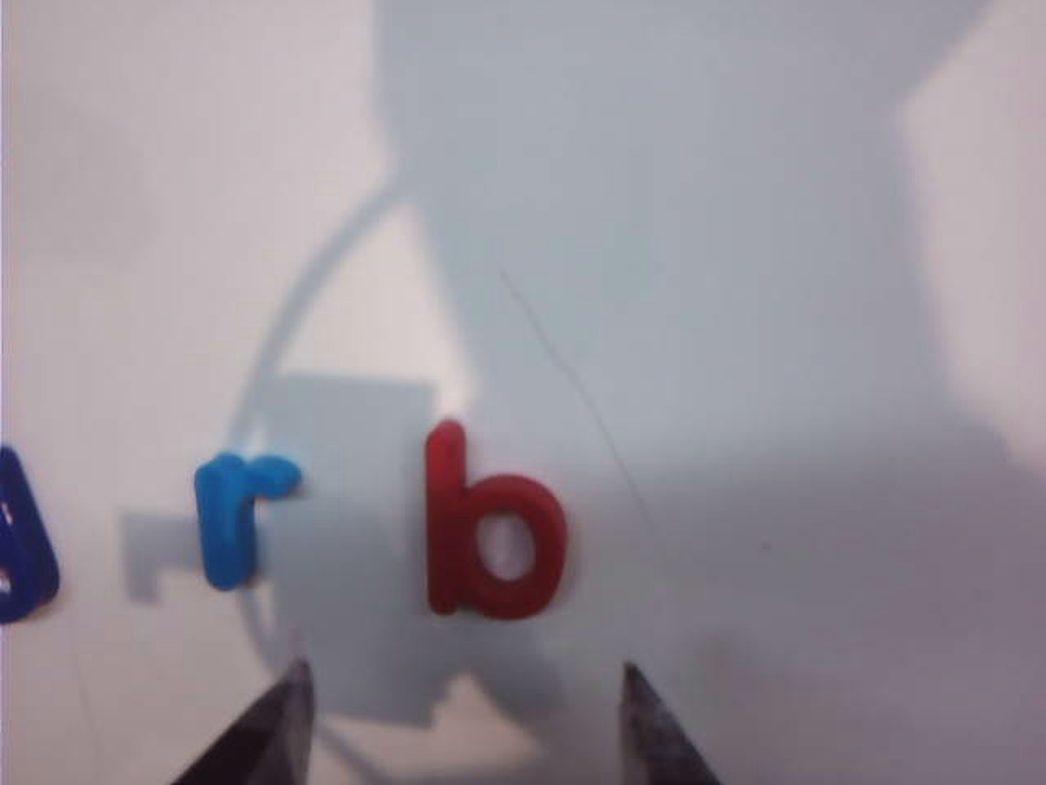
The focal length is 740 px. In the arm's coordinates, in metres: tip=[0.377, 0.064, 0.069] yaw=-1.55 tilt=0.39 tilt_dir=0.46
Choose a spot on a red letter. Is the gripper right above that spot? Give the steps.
Red letter: at (460, 576)
Going straight down, the gripper lands at: (512, 577)
Gap right in the image ≈ -0.009 m
Gap up in the image ≈ 0.000 m
Image right, in the arm's axes = (cos(yaw), sin(yaw)) = (cos(-1.55), sin(-1.55)) = (0.021, -1.000)
Image up, in the arm's axes = (-sin(yaw), cos(yaw)) = (1.000, 0.021)
Move = gap right × image right + gap up × image up = -0.009 × (0.021, -1.000) + 0.000 × (1.000, 0.021) = (0.000, 0.009) m
New position = tip + move = (0.377, 0.064) + (0.000, 0.009) = (0.377, 0.073) m
Distance to move = √(0.000² + 0.009²) = 0.009 m
Lined up (within 0.02 m)? 0.009 < 0.02, so yes
